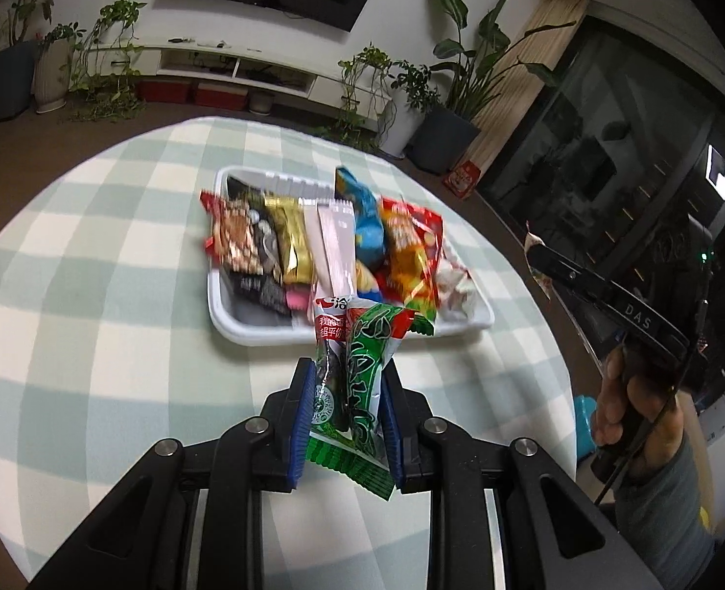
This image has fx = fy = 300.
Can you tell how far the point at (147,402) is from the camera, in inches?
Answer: 5.8 inches
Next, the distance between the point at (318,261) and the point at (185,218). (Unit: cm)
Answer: 15.1 centimetres
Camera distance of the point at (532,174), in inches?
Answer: 102.6 inches
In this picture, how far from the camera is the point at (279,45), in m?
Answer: 1.524 metres
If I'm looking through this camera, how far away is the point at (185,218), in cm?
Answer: 25.8 centimetres
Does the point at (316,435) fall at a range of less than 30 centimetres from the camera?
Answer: Yes
